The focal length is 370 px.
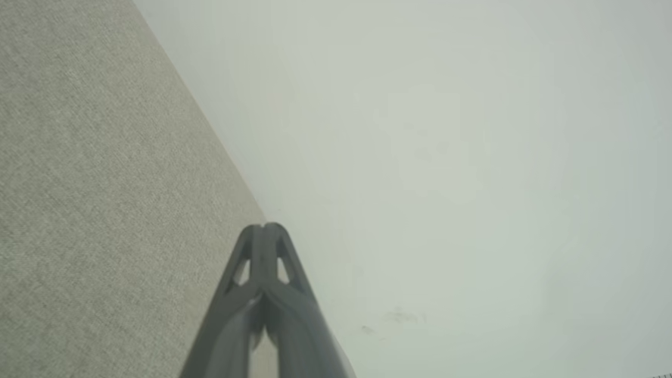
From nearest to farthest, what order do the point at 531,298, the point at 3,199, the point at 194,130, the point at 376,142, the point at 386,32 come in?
the point at 3,199, the point at 194,130, the point at 386,32, the point at 376,142, the point at 531,298

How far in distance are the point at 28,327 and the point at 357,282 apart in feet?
2.478

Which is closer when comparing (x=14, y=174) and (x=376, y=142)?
(x=14, y=174)

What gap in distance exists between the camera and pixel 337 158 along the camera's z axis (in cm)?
68.6

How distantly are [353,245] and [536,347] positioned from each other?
0.624 meters

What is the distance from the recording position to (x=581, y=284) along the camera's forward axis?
920 mm

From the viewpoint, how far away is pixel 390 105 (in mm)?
643

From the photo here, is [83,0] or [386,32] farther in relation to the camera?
[386,32]

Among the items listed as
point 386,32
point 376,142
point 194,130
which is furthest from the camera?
point 376,142

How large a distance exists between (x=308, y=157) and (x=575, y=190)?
520mm

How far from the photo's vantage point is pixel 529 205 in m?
0.786

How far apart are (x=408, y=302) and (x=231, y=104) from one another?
0.610 m

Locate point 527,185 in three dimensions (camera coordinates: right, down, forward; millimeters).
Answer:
(359, -5, 760)

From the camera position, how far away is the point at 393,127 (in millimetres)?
664

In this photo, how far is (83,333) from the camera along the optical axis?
164 millimetres

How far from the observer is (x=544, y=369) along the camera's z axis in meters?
1.088

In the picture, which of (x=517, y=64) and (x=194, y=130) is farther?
(x=517, y=64)

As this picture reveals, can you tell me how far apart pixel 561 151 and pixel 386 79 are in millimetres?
359

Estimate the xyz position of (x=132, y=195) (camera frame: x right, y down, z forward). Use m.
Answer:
(-0.135, 0.003, 0.230)

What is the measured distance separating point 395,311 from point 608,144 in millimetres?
542

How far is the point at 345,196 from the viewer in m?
0.731

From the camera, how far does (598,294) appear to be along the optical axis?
36.93 inches

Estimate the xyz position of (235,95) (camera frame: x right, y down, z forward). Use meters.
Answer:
(-0.167, -0.157, 0.606)
